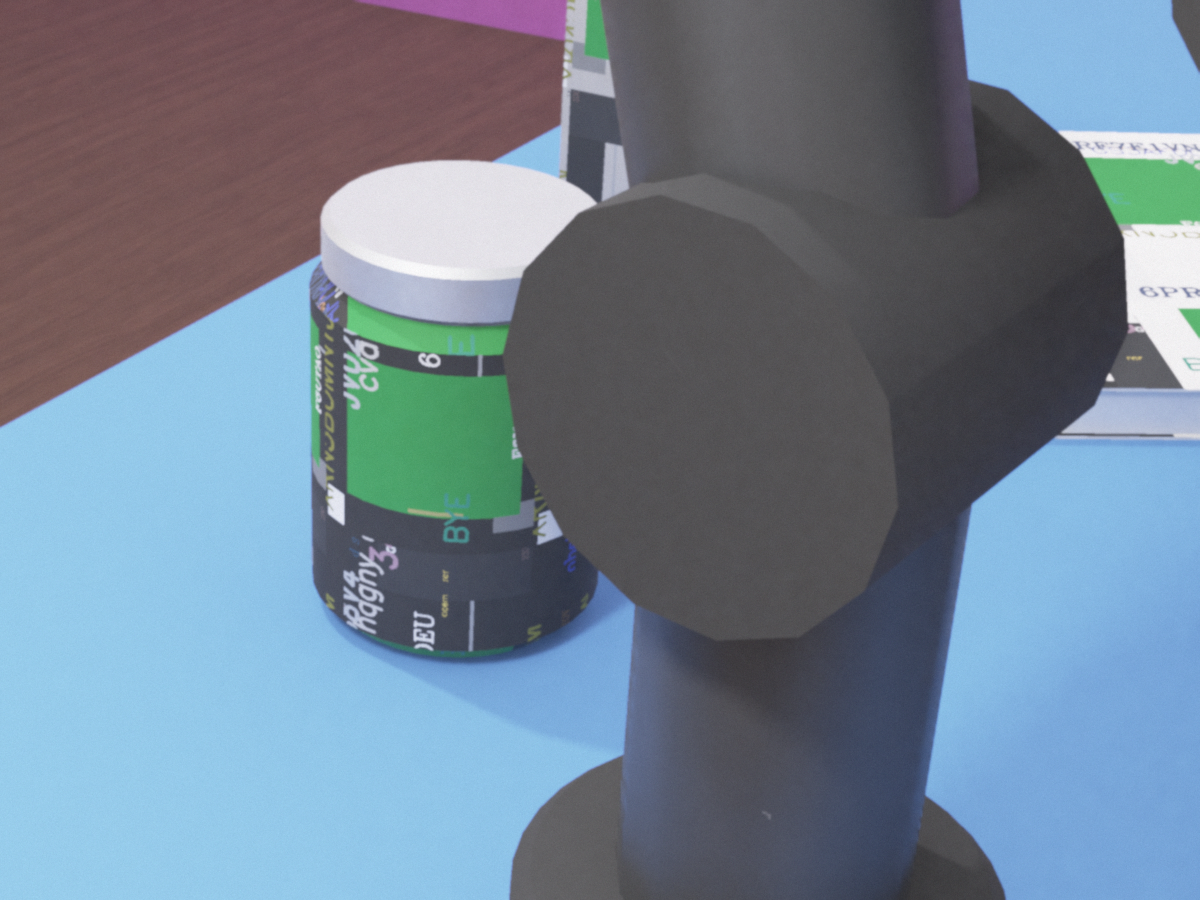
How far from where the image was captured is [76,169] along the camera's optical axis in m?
3.13

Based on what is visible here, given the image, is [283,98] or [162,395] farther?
[283,98]

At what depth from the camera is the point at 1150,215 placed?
0.80 metres

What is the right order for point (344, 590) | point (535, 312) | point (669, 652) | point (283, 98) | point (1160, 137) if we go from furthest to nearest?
point (283, 98) > point (1160, 137) > point (344, 590) > point (669, 652) > point (535, 312)

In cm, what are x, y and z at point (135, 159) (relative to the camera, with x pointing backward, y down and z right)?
(-317.4, -42.2, -67.5)

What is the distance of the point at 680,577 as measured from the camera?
1.203 feet

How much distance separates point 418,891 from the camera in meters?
0.48

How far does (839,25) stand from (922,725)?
0.14m

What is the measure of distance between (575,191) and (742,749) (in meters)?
0.20

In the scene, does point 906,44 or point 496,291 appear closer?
point 906,44

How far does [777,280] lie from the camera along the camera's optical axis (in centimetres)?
33.2

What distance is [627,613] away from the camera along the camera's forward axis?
58.5cm

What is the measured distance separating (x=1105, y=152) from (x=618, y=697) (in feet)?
1.32

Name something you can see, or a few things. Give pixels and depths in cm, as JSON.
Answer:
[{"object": "jar", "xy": [432, 413], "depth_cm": 52.1}]

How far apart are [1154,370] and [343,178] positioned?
2551 millimetres

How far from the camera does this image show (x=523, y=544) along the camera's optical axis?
544mm

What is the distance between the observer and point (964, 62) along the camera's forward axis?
355 millimetres

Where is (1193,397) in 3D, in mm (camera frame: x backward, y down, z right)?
(-684, -16, 186)
